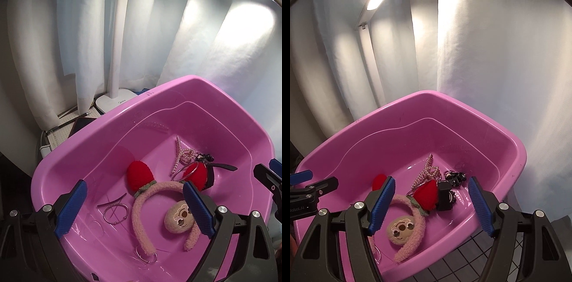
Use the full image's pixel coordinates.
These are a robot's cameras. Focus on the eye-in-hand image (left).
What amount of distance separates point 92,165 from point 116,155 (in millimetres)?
47

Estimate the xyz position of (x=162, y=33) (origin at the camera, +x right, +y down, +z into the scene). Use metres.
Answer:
(0.066, -0.323, 0.298)

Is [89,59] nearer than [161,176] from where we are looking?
Yes

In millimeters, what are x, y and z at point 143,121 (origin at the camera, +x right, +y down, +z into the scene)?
(3, -29, 202)

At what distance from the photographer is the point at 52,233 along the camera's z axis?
4.4 cm

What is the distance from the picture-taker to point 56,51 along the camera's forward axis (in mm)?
219

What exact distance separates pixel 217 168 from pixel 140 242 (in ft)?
0.906

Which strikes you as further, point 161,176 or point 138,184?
point 161,176

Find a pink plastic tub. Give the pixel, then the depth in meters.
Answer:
(83, 149), 0.129 meters

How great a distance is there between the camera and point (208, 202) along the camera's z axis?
0.075 metres

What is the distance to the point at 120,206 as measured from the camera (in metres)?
0.254

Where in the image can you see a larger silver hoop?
(186,171)

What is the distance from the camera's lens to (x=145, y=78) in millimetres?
438

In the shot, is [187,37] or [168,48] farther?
[168,48]

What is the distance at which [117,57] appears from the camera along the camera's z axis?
292 mm

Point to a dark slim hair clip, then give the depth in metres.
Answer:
(113, 202), 0.257 metres

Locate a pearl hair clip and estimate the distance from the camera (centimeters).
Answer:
(180, 156), 33.1 centimeters

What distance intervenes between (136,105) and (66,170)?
0.367 feet

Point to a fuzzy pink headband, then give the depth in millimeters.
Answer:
(136,212), 232 millimeters

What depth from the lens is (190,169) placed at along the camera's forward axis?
0.273 meters

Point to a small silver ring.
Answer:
[146, 257]

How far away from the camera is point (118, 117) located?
14.8 centimetres

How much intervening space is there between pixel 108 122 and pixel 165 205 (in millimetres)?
226
